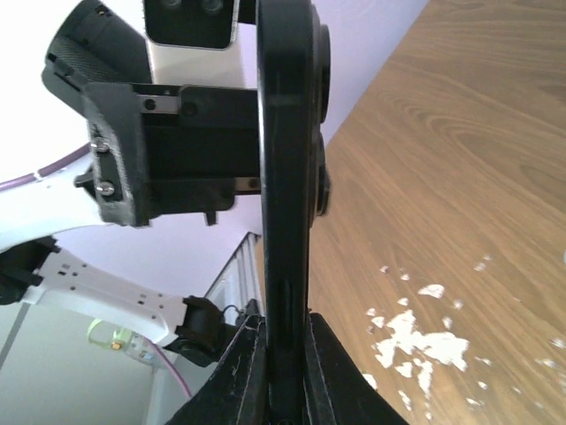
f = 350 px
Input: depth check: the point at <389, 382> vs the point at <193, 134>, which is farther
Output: The point at <389, 382>
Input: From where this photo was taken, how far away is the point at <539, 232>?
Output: 279 mm
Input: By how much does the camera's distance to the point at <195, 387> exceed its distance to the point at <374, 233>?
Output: 270 mm
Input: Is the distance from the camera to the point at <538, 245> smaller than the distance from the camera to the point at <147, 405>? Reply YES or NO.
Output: YES
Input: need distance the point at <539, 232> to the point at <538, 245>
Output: 12 mm
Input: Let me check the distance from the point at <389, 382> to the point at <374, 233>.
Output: 183 mm
